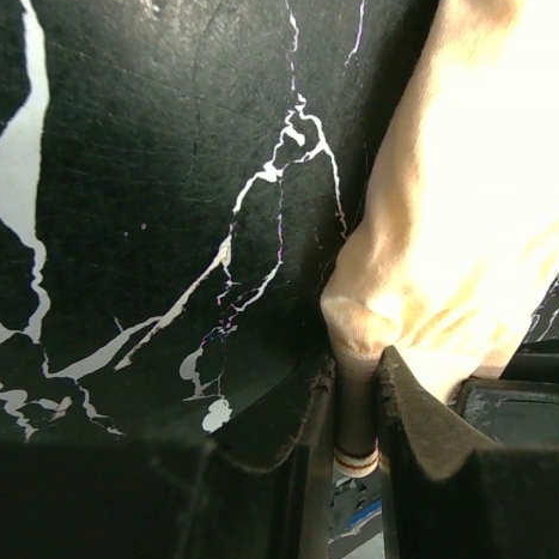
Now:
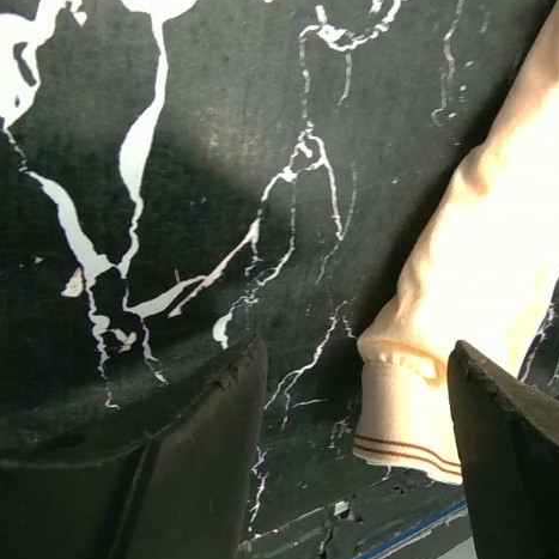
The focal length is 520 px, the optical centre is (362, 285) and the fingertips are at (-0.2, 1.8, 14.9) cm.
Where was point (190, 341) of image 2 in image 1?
[150, 388]
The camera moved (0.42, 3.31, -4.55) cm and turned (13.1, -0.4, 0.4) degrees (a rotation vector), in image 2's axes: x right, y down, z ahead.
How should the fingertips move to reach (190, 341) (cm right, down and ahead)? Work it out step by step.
Same point in image 1: (150, 388)
Lens distortion: small
With the camera's turn undone = (150, 388) rotated by (-13.1, 0.4, -0.4) degrees = (139, 521)
Shift in y = 521 - 341 = 180 px
Pixels from centre = 521 - 285 = 236 px
Depth = (focal length * move down - pixels from centre * move ahead) / shift = (520 * 3.31 - 236 * (-4.55)) / 180 = (1721.2 - (-1073.8)) / 180 = 2795 / 180 = 15.5 cm
Right of the camera = (x - centre x) * depth / focal length = (190 - 362) * 15.5 / 520 = -5.1 cm
Down from the camera = (y - centre y) * depth / focal length = (341 - 285) * 15.5 / 520 = 1.7 cm
Offset = (right, down, depth) - fingertips = (-5.1, 1.7, 15.5) - (-0.2, 1.8, 14.9) = (-4.9, -0.1, 0.6) cm
Between the fingers? maybe
